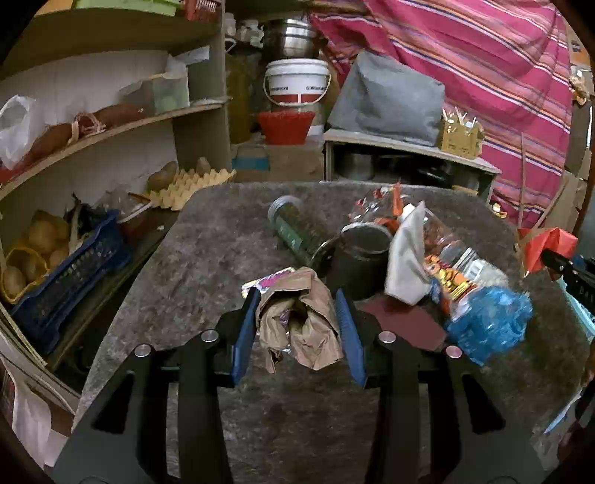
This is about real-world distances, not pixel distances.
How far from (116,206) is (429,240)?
0.65m

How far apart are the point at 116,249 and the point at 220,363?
19.48 inches

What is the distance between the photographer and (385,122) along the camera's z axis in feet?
2.66

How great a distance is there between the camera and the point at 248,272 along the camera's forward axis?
287 mm

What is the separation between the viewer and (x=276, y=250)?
324 millimetres

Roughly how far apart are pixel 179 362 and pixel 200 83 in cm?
88.5

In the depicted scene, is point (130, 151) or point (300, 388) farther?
point (130, 151)

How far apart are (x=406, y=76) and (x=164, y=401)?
1.04 metres

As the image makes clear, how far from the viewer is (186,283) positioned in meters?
0.27

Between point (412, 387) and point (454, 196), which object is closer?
point (412, 387)

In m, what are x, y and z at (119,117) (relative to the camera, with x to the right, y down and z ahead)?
(-0.419, -0.282, 0.361)

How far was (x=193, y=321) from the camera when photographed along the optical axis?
21.8 centimetres

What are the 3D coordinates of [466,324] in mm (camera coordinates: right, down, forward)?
(155, 79, 157)

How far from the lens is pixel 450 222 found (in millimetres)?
381

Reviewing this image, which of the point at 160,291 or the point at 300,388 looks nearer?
the point at 300,388

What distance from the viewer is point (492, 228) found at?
35.9 centimetres

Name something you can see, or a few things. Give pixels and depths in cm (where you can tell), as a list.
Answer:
- green bottle (298, 231): 29.1 cm
- black tin (361, 257): 21.4 cm
- blue crate (63, 276)
- crumpled brown paper bag (301, 324): 10.8 cm
- grey table (208, 268): 29.1 cm

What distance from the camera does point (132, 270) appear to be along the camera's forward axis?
423 mm
